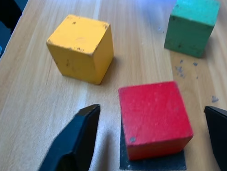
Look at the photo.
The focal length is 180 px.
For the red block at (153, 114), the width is 0.042 m.
